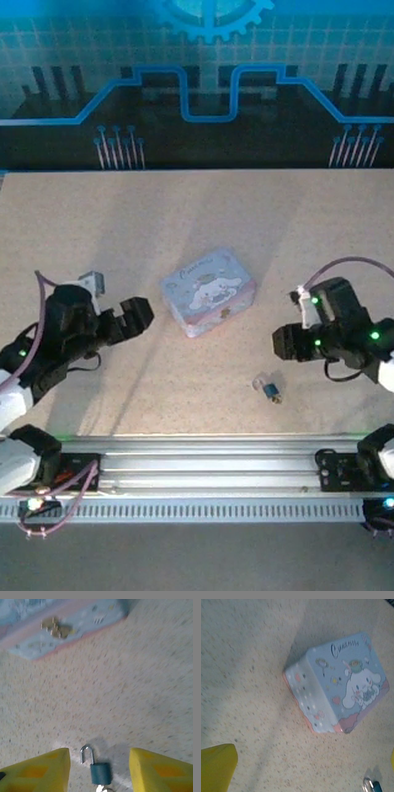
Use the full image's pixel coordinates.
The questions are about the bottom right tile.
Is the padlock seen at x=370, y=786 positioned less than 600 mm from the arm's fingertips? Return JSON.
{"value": true}
